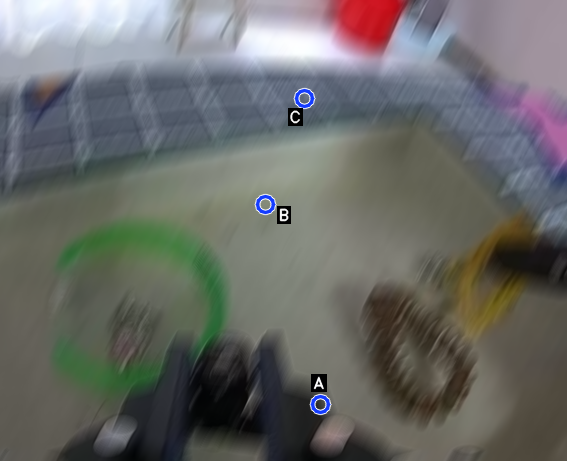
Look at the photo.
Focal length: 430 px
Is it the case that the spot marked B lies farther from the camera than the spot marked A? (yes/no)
Yes.
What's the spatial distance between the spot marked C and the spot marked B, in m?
0.12 metres.
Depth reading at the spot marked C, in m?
0.31 metres.
